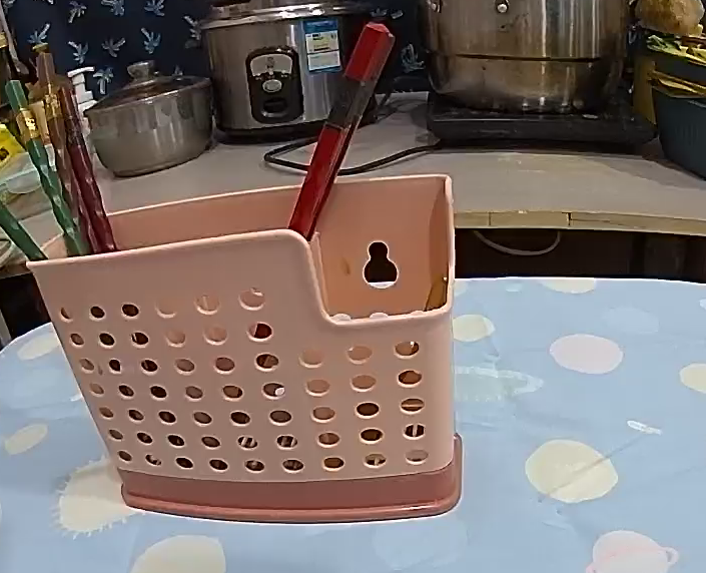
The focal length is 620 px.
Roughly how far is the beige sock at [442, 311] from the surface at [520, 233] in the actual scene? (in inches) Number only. not in this picture
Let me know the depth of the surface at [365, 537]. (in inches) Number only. 10.6
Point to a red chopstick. [341, 128]
